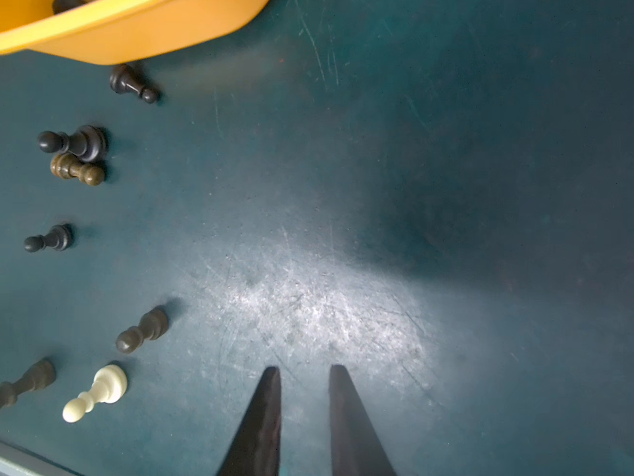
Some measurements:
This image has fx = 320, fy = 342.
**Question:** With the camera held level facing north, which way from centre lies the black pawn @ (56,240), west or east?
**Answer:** west

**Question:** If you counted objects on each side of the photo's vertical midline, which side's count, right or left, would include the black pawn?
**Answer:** left

